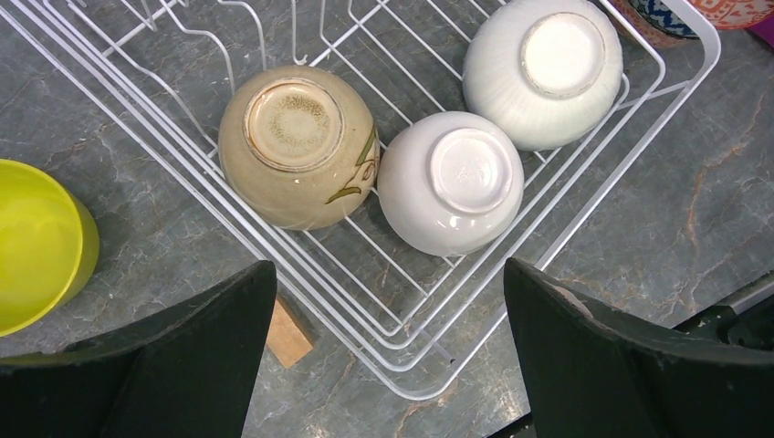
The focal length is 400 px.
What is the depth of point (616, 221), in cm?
35.6
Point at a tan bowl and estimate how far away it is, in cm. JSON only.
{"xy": [297, 146], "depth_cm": 23.8}
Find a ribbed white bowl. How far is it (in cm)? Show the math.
Location: (543, 68)
Opposite edges: (464, 75), (621, 75)
Size in the image = 621 - 464 = 157 px
Physical size ≈ 11.0 cm
Distance from the camera = focal length × physical size / size in the image = 400 × 11.0 / 157 = 28.0 cm
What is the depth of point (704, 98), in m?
0.39
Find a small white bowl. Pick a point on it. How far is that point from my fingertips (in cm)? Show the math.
Where the fingertips would meet: pixel (387, 269), depth ≈ 14.9 cm
Small white bowl: pixel (452, 182), depth ≈ 26.0 cm
Forward = object depth - fingertip depth = 26.0 - 14.9 = 11.1 cm
Right of the fingertips ≈ 4.1 cm
Down from the fingertips ≈ -4.3 cm
Total distance = √(forward² + right² + down²) = √(11.1² + 4.1² + (-4.3)²) = 12.6 cm
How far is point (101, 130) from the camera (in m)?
0.31
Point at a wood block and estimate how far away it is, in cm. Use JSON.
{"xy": [289, 330], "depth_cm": 28.6}
